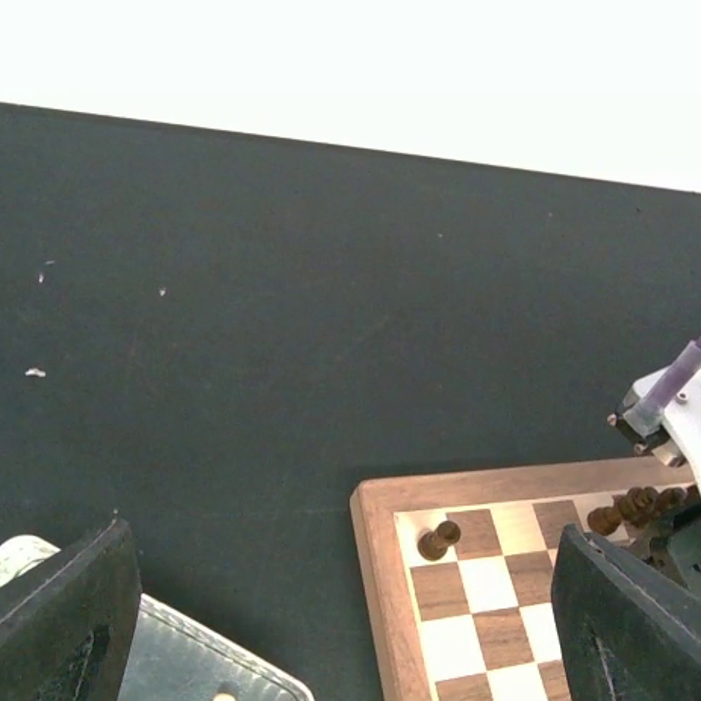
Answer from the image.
tool tip to the board at pixel [465, 635], in tool frame About 6.4 centimeters right, 20.9 centimeters down and 15.8 centimeters forward.
